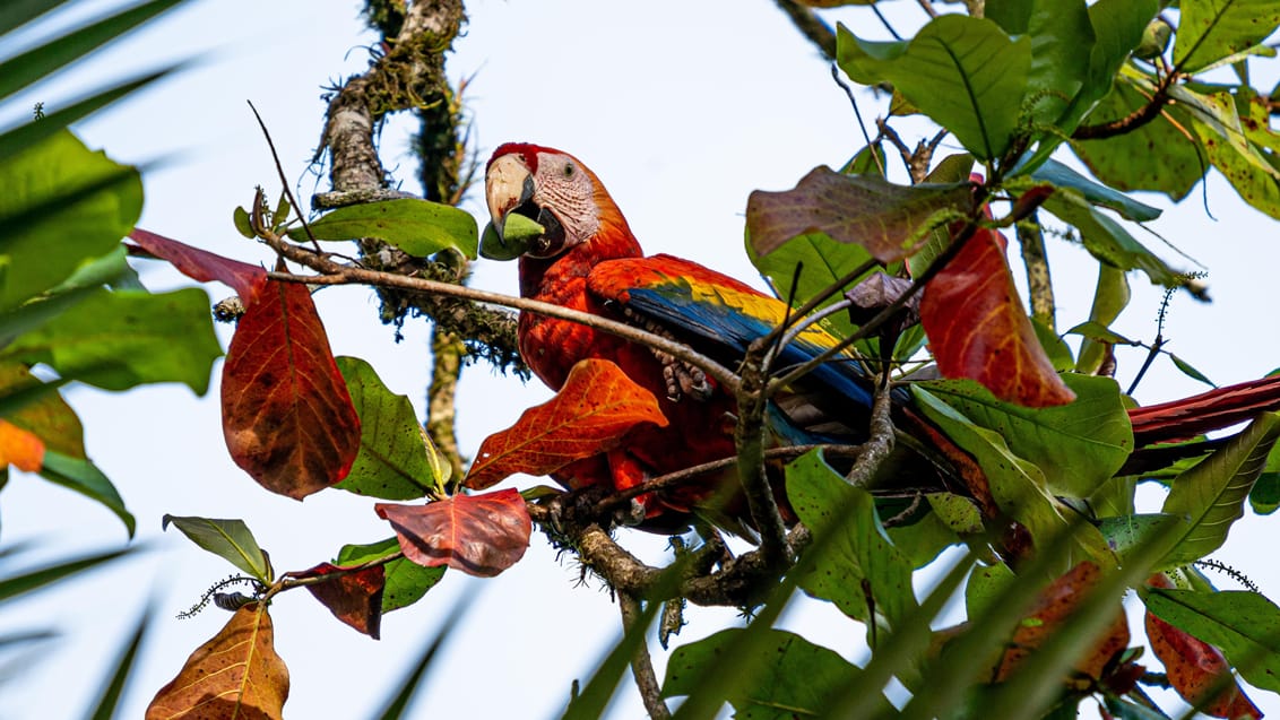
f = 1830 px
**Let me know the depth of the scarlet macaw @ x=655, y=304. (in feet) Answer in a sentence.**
From the viewpoint of this photo, the scarlet macaw @ x=655, y=304 is 5.4 feet away.

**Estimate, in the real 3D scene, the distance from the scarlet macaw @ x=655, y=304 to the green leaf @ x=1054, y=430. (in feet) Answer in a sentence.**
In the real scene, the scarlet macaw @ x=655, y=304 and the green leaf @ x=1054, y=430 are separated by 1.4 feet, point to point.

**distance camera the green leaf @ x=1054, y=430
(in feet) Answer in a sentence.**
The estimated depth of the green leaf @ x=1054, y=430 from the camera is 4.5 feet.

